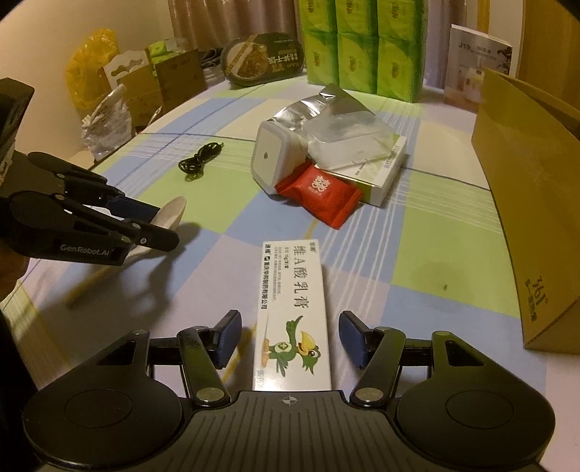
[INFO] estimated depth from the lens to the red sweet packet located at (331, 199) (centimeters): 24
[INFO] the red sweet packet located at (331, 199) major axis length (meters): 0.07
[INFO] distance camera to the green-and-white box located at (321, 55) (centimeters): 46
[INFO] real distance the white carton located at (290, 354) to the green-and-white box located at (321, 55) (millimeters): 583
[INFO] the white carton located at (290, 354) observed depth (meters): 0.12
